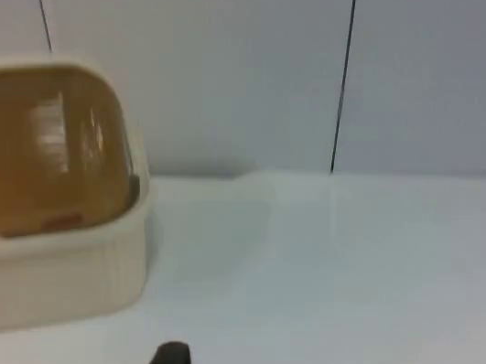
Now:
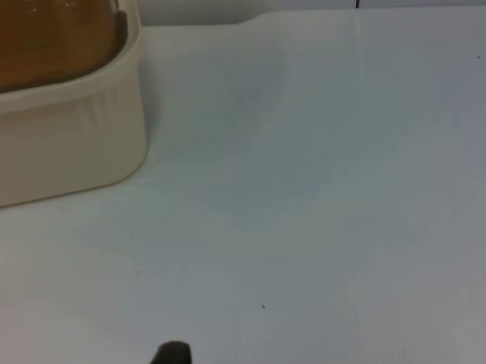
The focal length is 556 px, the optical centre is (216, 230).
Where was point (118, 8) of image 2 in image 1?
[133, 172]
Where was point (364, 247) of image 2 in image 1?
out of view
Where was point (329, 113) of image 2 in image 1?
[307, 261]
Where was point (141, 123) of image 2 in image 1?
[143, 261]
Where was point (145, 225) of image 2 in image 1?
[139, 353]
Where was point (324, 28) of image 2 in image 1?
[305, 187]
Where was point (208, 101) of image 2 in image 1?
[202, 243]
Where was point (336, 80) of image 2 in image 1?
[313, 232]
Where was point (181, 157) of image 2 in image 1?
[175, 292]
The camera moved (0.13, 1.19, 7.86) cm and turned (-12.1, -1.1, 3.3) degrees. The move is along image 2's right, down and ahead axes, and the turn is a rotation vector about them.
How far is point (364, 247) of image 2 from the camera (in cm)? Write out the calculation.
Match in image 1: out of view, so can't triangulate
Estimated depth ≈ 48.6 cm
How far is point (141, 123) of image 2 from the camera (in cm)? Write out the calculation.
Match in image 1: (143, 261)
Lens distortion: small
Without the rotation = (143, 261) rotated by (12.1, 1.1, -3.3) degrees = (152, 147)
Parallax in y = 147 - 123 = 24 px
Pixels from centre = 147 - 230 = -83 px
Depth = (focal length · move down - pixels from centre · move ahead) / parallax = (556 · 1.19 - (-83) · 7.86) / 24 = (661.64 - (-652.38)) / 24 = 1314.02 / 24 = 54.8 cm
